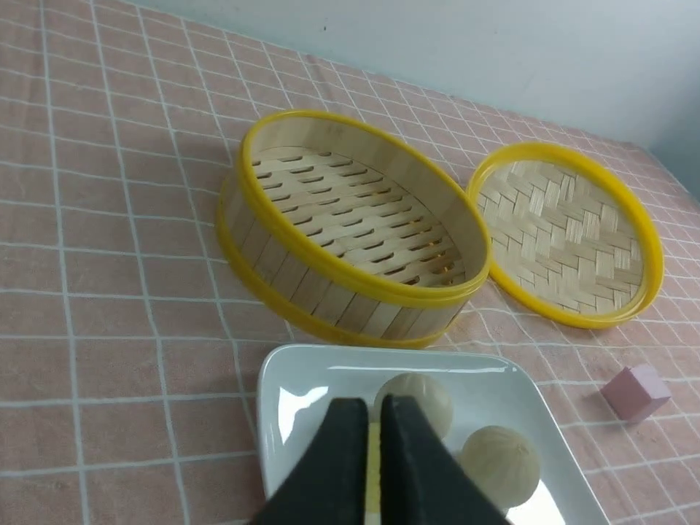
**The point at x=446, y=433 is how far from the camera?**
42.1 cm

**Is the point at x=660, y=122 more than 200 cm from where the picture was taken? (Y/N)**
N

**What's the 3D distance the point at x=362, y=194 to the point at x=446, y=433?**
24.8 cm

